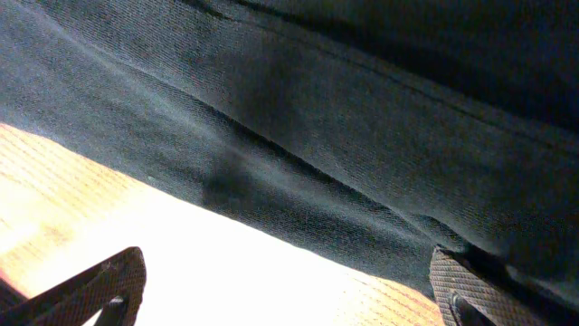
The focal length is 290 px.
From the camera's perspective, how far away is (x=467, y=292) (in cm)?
7.8

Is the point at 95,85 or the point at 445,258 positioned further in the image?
the point at 95,85

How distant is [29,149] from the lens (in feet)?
0.538

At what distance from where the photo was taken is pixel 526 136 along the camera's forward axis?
0.238 feet

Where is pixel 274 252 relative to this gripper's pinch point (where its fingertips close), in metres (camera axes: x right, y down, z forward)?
(-0.005, 0.004, 0.032)

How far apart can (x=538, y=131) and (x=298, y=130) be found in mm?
62

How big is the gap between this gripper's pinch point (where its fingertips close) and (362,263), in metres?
0.034

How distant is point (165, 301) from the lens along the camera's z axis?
182mm

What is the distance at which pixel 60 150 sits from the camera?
15.3 cm

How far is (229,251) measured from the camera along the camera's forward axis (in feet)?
0.450

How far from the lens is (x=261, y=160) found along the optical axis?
0.356 feet

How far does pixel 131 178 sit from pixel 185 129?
47 mm

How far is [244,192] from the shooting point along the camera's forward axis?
0.395 ft

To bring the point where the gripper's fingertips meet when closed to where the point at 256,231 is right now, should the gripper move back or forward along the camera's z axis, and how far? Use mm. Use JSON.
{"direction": "forward", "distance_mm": 31}

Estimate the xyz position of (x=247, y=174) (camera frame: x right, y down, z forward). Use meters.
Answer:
(-0.015, 0.005, 0.116)

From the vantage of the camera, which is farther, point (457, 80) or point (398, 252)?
point (398, 252)

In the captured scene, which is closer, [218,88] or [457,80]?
[457,80]

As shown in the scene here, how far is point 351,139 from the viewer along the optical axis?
0.088 m

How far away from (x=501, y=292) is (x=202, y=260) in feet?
0.409

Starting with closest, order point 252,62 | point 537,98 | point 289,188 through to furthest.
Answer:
point 537,98, point 252,62, point 289,188

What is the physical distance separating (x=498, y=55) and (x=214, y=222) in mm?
116

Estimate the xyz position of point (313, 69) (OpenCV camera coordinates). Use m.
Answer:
(0.008, -0.027, 0.085)

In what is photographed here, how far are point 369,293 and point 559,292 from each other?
2.29 inches

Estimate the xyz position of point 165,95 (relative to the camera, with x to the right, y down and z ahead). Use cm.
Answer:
(-4.6, -2.5, 11.1)

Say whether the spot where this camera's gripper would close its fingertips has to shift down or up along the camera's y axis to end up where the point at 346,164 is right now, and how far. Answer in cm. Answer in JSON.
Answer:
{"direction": "up", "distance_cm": 3.4}

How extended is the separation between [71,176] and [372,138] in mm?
161

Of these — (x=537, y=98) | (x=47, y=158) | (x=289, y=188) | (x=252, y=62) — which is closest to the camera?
(x=537, y=98)
